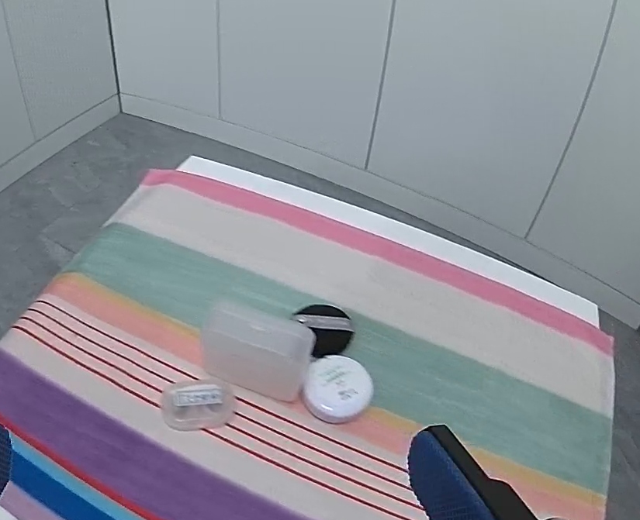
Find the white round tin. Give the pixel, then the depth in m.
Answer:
(337, 390), 0.367 m

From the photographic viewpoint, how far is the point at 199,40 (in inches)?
48.81

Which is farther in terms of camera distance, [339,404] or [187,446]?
[339,404]

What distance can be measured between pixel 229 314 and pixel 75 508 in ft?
0.601

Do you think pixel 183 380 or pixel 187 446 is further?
pixel 183 380

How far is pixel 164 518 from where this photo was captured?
0.939 ft

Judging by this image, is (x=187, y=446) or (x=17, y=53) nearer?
(x=187, y=446)

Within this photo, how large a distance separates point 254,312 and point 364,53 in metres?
0.932

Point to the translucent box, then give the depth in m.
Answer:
(256, 348), 0.316 m

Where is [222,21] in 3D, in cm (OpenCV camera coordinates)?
(-23.2, -65.1, 116.7)

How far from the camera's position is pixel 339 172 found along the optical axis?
4.377ft

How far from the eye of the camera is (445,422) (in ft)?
1.242

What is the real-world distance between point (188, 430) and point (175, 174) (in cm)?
33.3

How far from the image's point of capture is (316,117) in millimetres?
1254

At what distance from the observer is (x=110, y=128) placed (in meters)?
1.457

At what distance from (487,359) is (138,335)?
1.059 ft

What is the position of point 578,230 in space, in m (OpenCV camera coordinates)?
(0.667, -0.081, 1.093)

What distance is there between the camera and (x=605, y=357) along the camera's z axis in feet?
1.494

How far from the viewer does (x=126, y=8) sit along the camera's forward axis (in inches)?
49.05

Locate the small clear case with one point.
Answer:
[198,404]
